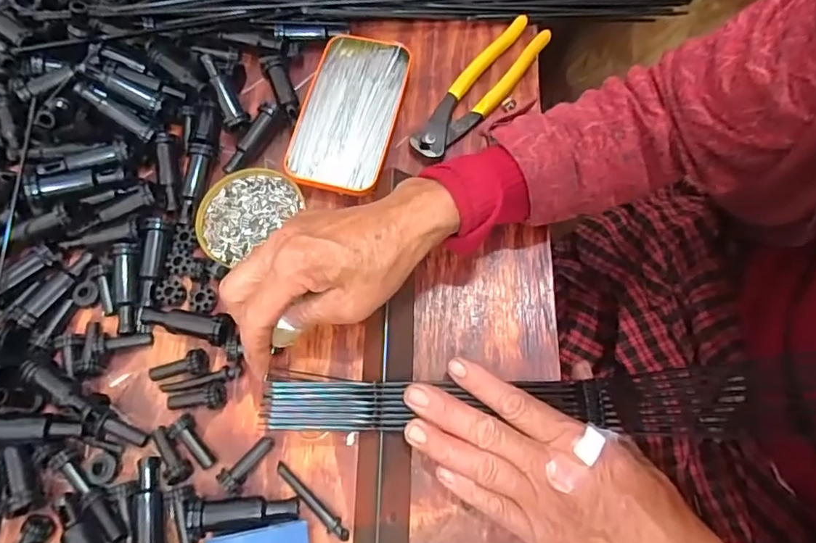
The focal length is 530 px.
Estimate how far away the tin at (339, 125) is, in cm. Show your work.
Edges: (373, 39), (326, 190)
Physical size across the line of sight ≈ 13.1 cm
Size in the image = sqrt((373 - 326)^2 + (190 - 39)^2) = 158 px
Distance from the camera = focal length * physical size / size in the image = 530 * 13.1 / 158 = 43.9 cm
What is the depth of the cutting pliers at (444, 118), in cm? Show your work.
Edges: (420, 157), (549, 29)
Physical size across the line of sight ≈ 15.3 cm
Size in the image = sqrt((549 - 420)^2 + (157 - 29)^2) = 182 px
Distance from the camera = focal length * physical size / size in the image = 530 * 15.3 / 182 = 44.6 cm
